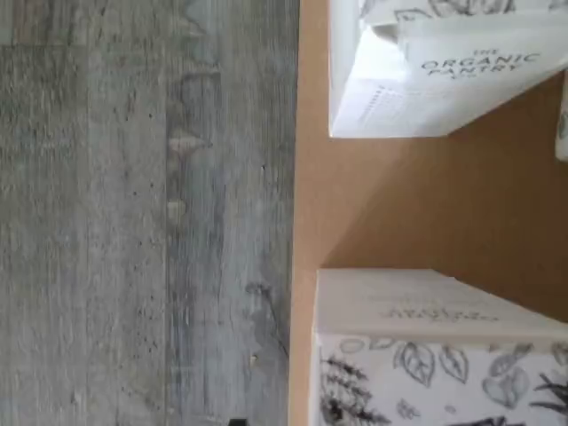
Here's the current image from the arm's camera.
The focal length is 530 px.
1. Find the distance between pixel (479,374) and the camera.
12.0 centimeters
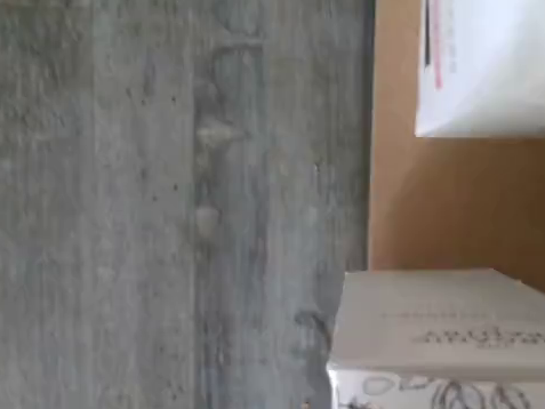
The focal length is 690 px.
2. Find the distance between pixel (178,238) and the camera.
38.8 centimeters
